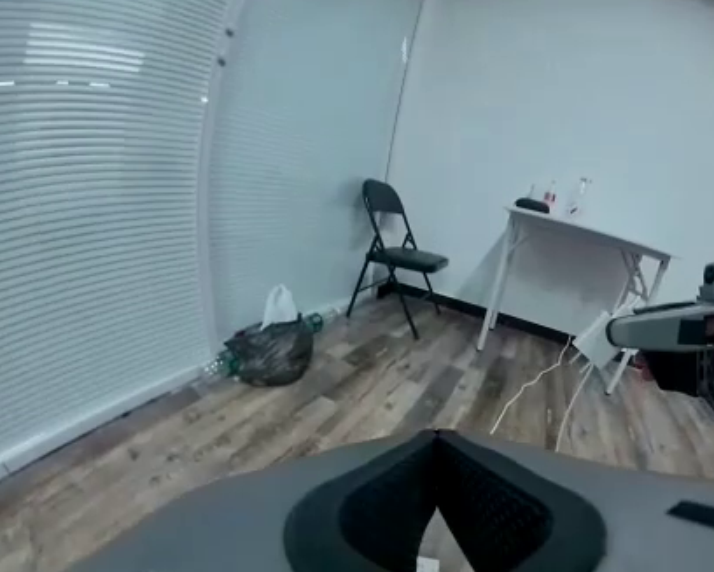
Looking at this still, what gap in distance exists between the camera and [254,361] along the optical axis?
0.981 m

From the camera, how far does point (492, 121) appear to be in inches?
54.28

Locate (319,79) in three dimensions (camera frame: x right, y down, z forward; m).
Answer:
(-0.218, -0.922, 1.067)

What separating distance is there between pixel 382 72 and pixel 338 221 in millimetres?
913

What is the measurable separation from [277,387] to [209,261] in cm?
52.0

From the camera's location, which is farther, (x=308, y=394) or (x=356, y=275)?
(x=356, y=275)

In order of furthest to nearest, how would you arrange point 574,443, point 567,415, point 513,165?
point 513,165
point 567,415
point 574,443

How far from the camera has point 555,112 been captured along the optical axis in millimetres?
1130

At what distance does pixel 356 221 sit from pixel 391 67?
3.187ft

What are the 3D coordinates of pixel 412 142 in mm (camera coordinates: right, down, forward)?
(344, -1025, 1732)

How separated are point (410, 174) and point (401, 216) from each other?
1.032 ft

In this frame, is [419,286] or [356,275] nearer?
[356,275]

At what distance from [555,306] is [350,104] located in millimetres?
1715

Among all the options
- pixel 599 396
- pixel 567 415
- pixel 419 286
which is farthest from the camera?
pixel 419 286

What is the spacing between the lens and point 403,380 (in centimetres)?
105.5

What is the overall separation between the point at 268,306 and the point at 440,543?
100.5 cm

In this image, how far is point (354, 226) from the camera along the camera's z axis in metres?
1.595

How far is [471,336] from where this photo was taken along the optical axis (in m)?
1.450

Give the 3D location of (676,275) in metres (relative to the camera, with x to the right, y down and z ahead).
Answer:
(1.831, -0.100, 0.830)

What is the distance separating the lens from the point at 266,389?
3.179 ft

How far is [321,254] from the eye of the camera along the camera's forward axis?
1.447 meters

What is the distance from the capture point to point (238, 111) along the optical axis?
0.877 meters

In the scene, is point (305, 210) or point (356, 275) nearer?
point (305, 210)
